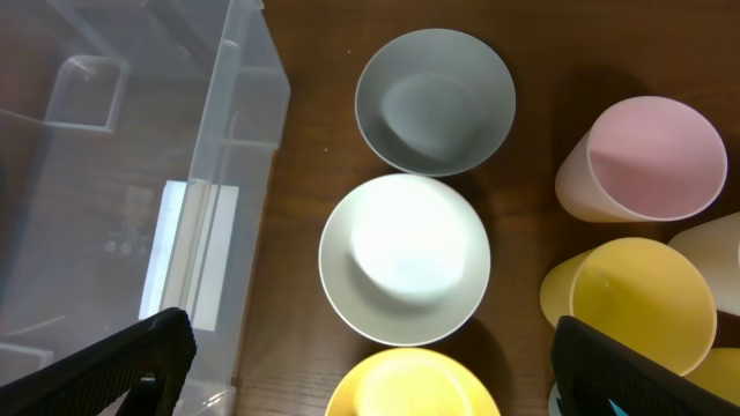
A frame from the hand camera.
From the gripper's perspective, how far above or below its aim is the yellow bowl at [412, 387]? Use centimeters. No need to be exact. Reply in plain English. -> Relative to where the jaws point in the wrist view, the yellow bowl at [412, 387] is 17 cm down.
By how much, and which way, is the white bowl at [404, 260] off to the side of the gripper? Use centimeters. No need to be exact. Reply in plain English. -> The left/right displacement of the white bowl at [404, 260] relative to the tool tip is 3 cm to the right.
Measure the sideways offset of the pink cup at [642, 156] from the jaws. Use centimeters. No need to be exact. Reply in plain English. -> The sideways correction needed to align the end effector with the pink cup at [642, 156] is 20 cm to the right.
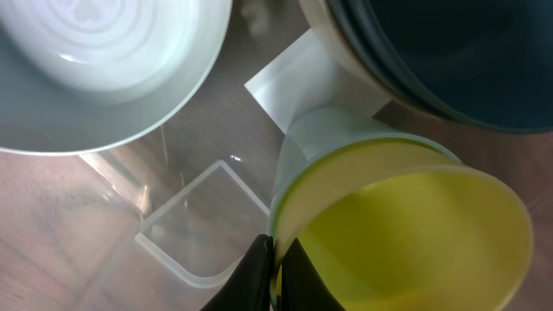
By how much, and which way, is the yellow cup at [406, 225] off to the side of the gripper? Use centimeters. No need to be exact. Reply in plain English. -> The left/right displacement of the yellow cup at [406, 225] relative to the tool tip is 7 cm to the right.
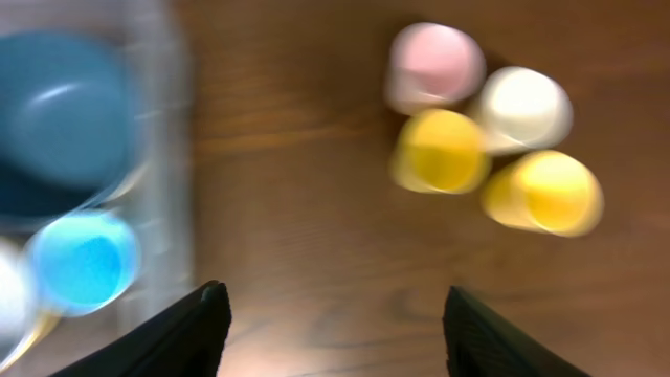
By how much, and which way, is the blue bowl at [63, 115] off to the side of the gripper? Use centimeters. No need to be exact. Reply in plain English. -> The left/right displacement of the blue bowl at [63, 115] relative to the tool tip is 28 cm to the left.
